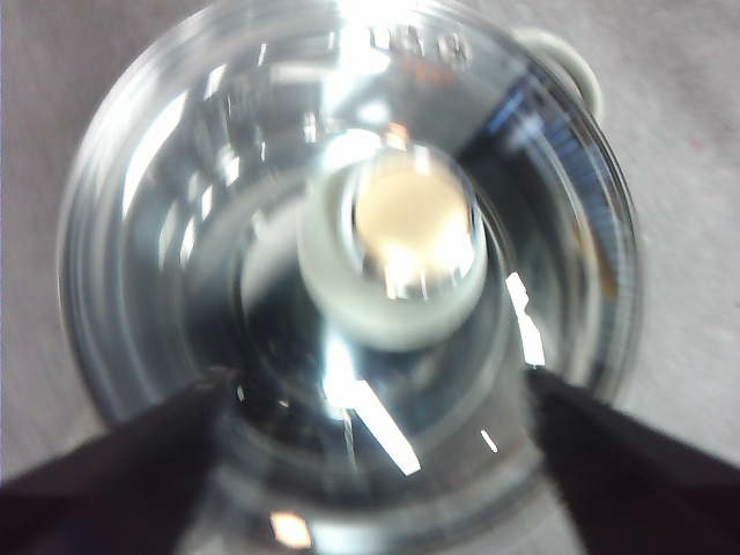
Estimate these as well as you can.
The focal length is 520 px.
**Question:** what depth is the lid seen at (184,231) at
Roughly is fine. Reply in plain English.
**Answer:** By my estimate, the lid seen at (184,231) is 25 cm from the camera.

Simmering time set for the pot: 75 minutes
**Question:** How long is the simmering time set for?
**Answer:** The simmering time is set for 75 minutes.

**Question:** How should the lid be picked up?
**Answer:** Grip the knob and lift gently

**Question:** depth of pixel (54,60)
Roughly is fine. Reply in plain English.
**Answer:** Along the camera's viewing axis, pixel (54,60) is 35 cm out.

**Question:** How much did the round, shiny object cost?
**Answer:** Can't tell from the photo

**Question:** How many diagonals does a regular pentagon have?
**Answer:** A regular pentagon has five diagonals.

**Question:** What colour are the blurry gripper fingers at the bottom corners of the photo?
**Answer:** Black

